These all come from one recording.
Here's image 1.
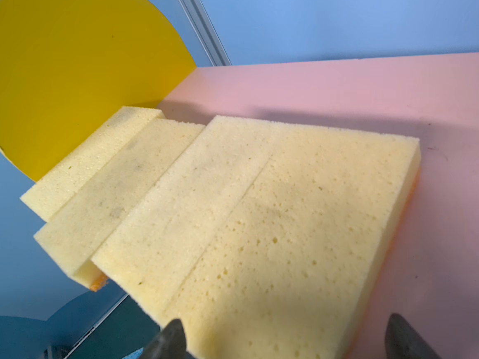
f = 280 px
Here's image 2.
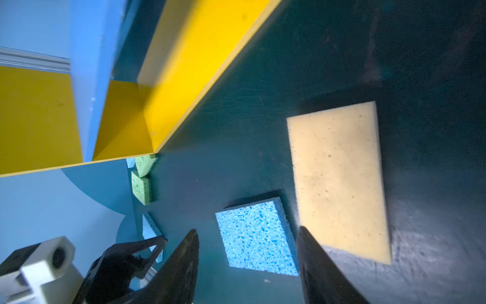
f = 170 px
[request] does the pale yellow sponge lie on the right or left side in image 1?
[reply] left
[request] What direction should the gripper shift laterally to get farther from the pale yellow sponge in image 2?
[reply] left
